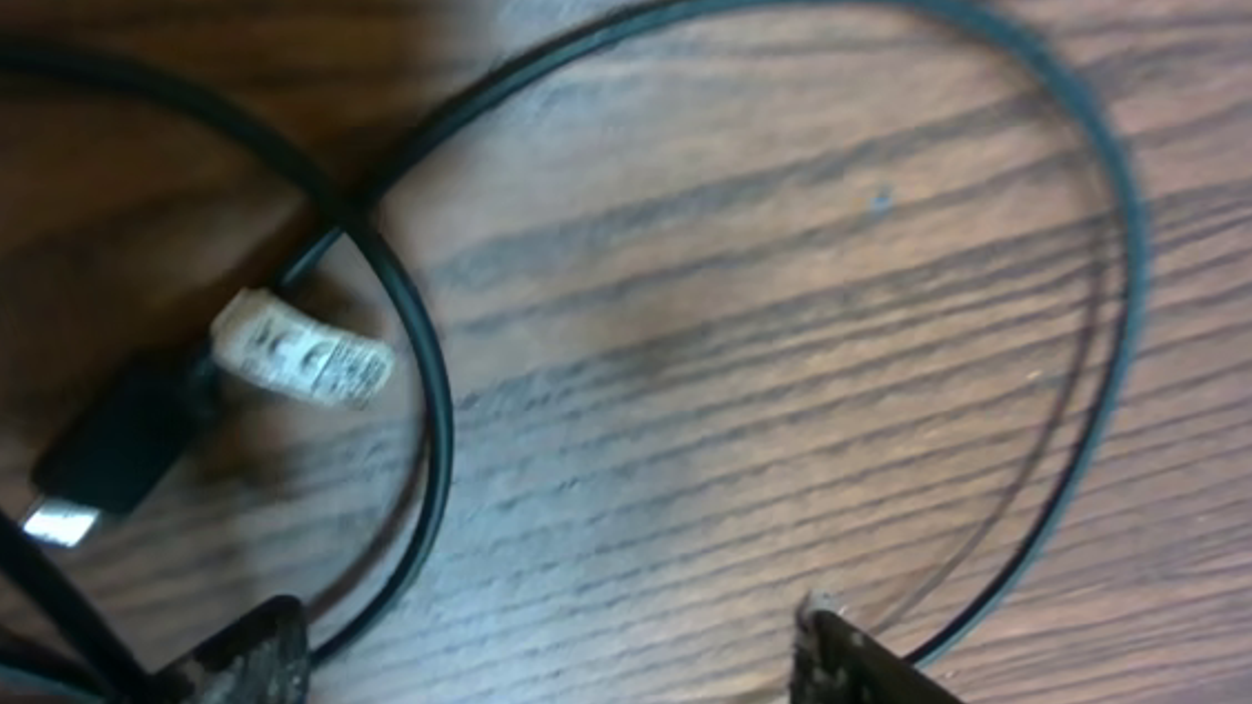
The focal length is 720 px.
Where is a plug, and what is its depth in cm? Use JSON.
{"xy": [107, 460], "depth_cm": 9.2}
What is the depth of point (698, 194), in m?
0.10
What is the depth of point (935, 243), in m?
0.11
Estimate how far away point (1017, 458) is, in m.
0.14
